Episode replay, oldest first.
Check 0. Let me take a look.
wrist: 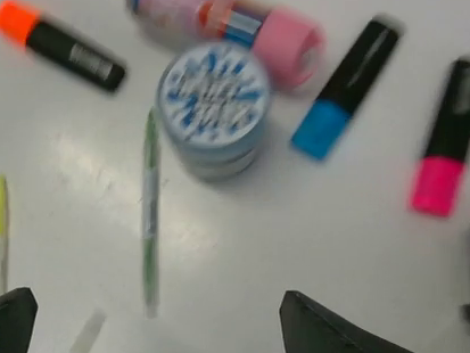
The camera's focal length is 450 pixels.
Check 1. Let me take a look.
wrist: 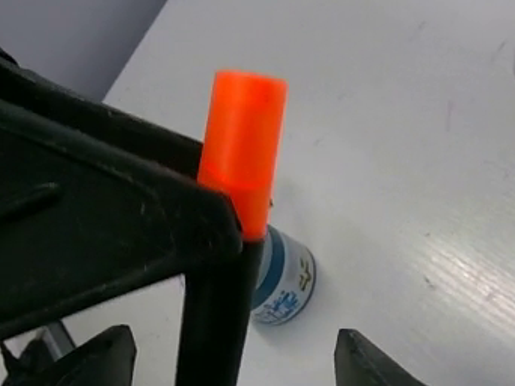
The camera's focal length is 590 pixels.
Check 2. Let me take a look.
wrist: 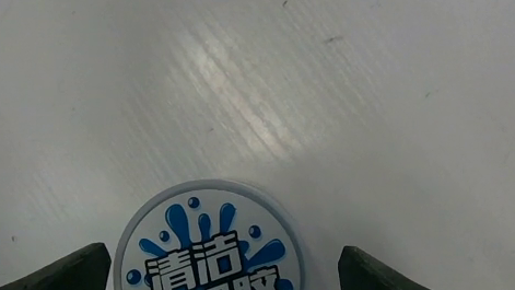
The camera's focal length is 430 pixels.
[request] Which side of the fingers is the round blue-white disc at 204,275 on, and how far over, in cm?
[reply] 0.5 centimeters to the left.
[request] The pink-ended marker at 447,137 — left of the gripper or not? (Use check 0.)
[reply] No.
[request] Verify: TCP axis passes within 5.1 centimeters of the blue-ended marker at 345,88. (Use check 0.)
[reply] No.
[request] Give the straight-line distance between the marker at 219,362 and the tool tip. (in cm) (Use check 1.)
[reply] Approximately 2.4 centimeters.
